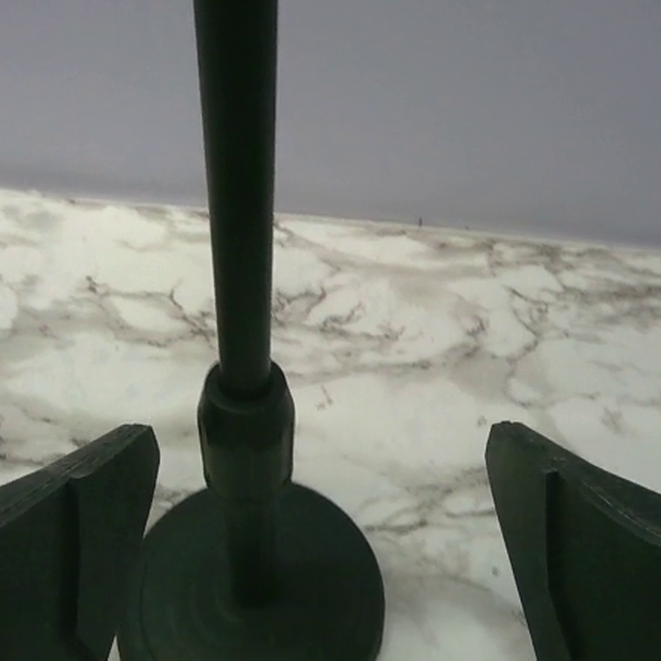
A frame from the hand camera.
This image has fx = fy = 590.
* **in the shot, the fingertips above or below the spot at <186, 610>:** above
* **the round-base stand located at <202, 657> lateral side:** left
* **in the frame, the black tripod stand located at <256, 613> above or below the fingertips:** below
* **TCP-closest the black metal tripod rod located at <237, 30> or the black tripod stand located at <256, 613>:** black metal tripod rod
